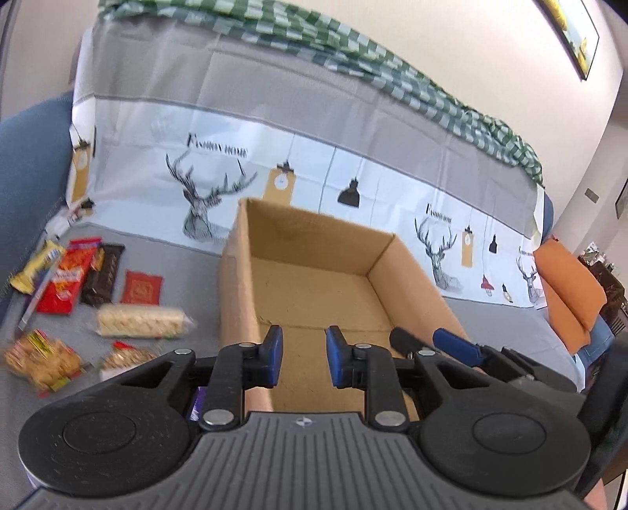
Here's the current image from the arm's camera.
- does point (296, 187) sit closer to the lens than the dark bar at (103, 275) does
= No.
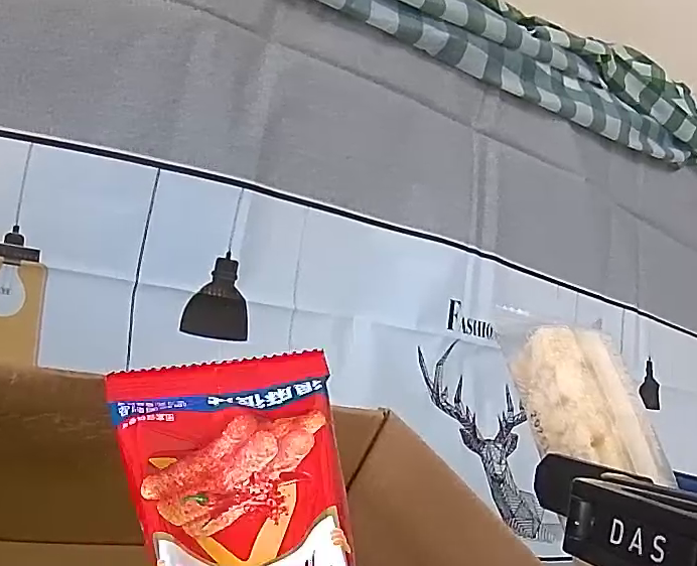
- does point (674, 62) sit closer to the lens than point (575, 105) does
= No.
